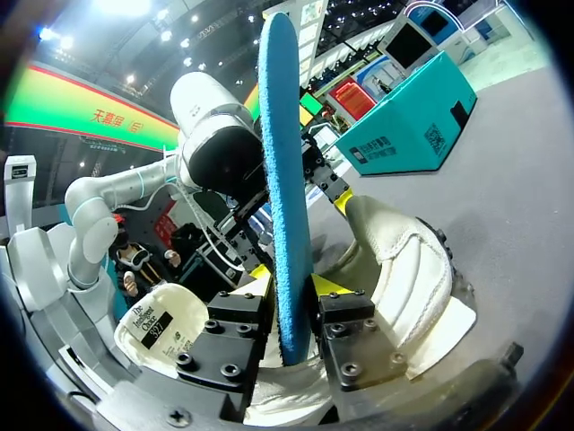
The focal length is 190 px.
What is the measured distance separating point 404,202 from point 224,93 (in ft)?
1.061

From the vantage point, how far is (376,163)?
1.447 feet

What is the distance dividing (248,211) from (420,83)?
1.153 feet

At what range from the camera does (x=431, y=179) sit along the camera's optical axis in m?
0.248

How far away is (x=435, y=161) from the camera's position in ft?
0.797

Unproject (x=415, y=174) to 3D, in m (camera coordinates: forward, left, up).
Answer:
(0.306, -0.239, 0.062)

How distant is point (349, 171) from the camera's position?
79.6 cm

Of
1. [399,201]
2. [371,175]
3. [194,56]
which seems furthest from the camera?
[194,56]

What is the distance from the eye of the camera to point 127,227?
4.199 metres

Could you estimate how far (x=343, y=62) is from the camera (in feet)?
21.004

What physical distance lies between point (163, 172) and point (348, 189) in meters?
0.623

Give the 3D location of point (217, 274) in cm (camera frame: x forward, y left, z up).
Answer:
(186.1, 79.7, -73.0)

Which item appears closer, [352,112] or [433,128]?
[433,128]

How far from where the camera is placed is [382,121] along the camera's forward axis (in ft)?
0.937

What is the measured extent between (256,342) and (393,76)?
26.513 feet

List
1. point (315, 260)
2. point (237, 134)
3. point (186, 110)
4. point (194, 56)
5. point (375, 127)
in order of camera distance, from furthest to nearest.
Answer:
1. point (194, 56)
2. point (315, 260)
3. point (375, 127)
4. point (186, 110)
5. point (237, 134)

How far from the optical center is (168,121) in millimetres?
4921

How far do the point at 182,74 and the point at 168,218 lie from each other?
448.1cm

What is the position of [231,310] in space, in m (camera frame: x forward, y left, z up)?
(0.070, 0.025, -0.044)

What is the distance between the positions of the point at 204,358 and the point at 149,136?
261.94 inches

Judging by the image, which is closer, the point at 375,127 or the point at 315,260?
the point at 375,127

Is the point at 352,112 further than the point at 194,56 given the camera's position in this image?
Yes

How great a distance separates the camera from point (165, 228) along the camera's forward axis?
4876 millimetres
